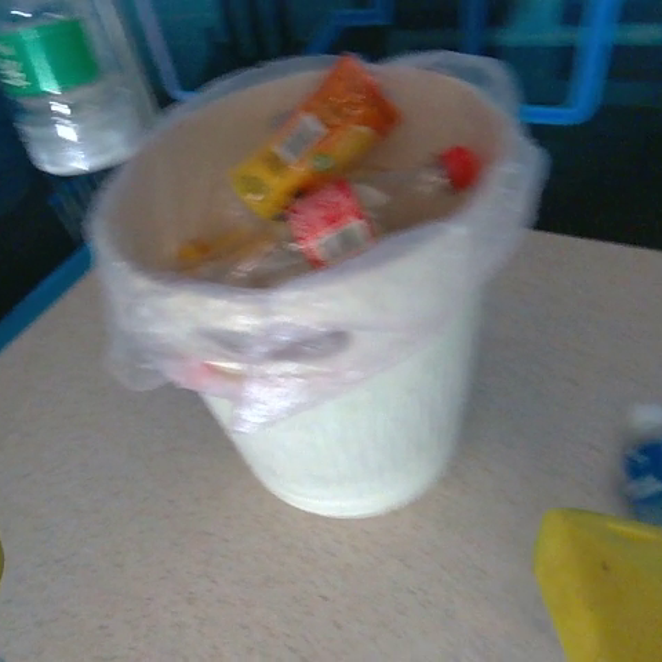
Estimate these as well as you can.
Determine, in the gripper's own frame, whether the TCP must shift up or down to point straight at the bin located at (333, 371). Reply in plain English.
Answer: In the gripper frame, pointing straight at the bin located at (333, 371) requires the gripper to move down.
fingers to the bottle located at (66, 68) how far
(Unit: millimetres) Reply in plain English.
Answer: The bottle located at (66, 68) sits 157 millimeters from the gripper's fingertips.
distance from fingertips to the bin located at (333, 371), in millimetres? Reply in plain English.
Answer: Measured from the fingertips, the bin is 191 millimeters away.
